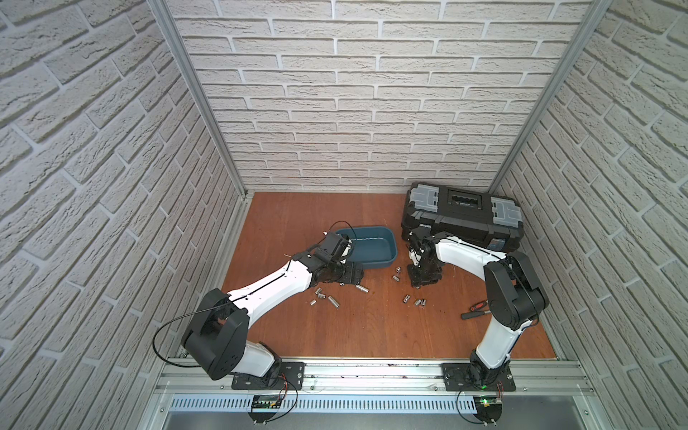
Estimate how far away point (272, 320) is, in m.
0.863
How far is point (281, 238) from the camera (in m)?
1.068
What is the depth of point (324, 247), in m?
0.675
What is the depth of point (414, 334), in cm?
83.7
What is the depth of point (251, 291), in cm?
48.5
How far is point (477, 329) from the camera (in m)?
0.850
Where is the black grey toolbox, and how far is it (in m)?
(486, 217), 0.912 m
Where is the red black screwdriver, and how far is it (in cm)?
(477, 310), 87.6 cm
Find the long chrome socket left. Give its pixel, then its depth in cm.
(332, 300), 89.5 cm
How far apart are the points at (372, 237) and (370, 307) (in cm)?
28.6
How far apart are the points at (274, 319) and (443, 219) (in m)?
0.671
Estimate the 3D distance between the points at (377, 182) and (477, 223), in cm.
49.7
